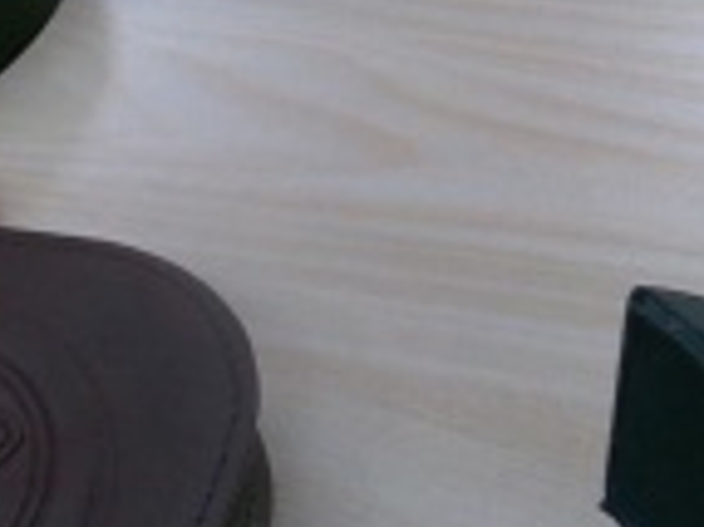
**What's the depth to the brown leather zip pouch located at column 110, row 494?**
14.1 cm

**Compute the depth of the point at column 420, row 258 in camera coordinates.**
20.0 cm

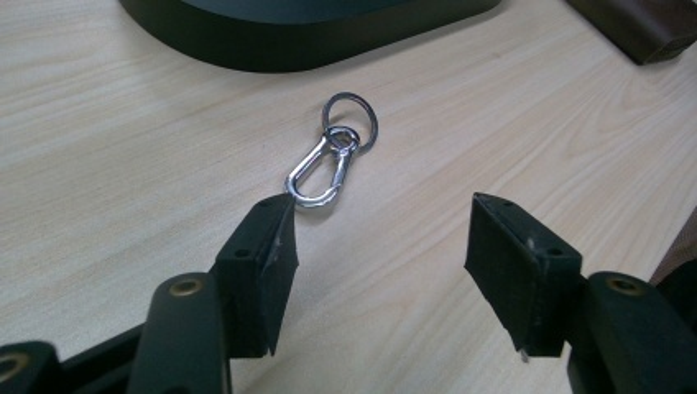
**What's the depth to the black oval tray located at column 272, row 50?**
16.8 cm

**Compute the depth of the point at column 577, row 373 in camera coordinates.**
6.7 cm

